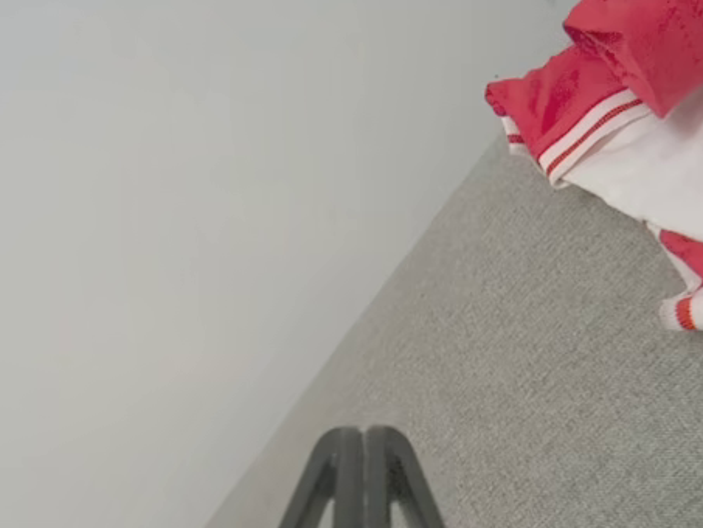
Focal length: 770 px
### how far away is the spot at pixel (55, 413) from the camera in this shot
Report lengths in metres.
0.666 m

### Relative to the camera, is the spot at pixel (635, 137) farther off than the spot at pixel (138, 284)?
no

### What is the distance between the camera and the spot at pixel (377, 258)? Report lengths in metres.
0.646 m

